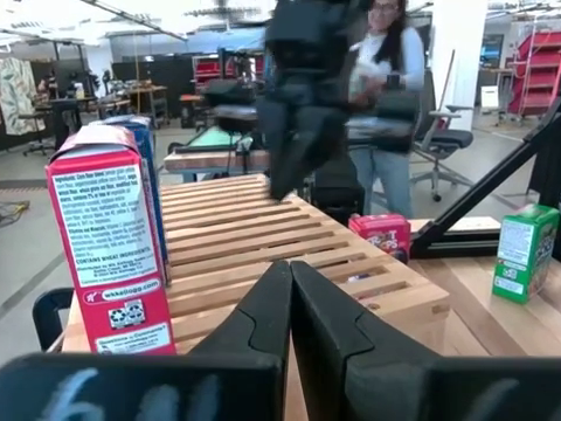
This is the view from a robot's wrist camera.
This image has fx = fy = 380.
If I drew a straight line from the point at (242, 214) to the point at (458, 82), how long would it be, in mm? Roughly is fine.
4968 millimeters

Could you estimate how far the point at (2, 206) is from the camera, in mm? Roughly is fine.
3667 millimeters

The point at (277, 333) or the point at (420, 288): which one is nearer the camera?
the point at (277, 333)

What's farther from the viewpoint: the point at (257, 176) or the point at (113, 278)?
the point at (257, 176)

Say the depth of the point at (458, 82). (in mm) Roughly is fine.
4633 millimeters

